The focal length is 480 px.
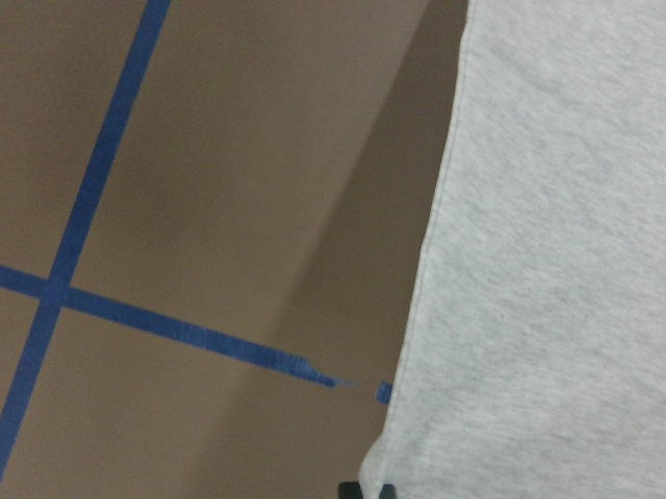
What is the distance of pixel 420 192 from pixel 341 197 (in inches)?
1.43

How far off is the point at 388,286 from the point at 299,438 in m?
0.080

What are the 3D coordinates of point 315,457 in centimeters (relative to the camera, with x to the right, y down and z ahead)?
(-0.8, 9.3, 21.9)

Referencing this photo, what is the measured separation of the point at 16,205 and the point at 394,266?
167mm

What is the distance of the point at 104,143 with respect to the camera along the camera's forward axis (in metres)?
0.210

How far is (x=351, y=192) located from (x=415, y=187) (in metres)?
0.030

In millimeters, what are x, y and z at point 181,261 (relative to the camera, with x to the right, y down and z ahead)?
(-67, 4, 213)

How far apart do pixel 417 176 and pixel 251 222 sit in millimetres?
79

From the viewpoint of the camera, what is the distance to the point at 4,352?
20.7 cm

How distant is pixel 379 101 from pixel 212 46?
0.078m

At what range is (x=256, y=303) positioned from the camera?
21.6 cm

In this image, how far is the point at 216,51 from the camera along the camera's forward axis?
0.704 ft

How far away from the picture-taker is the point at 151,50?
21.2 centimetres

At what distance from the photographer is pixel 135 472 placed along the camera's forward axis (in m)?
0.212

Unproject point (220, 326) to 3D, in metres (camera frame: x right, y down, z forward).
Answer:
(-0.050, 0.033, 0.215)

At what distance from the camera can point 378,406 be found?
0.721 feet

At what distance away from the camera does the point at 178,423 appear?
214 millimetres

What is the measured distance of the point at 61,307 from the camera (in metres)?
0.209
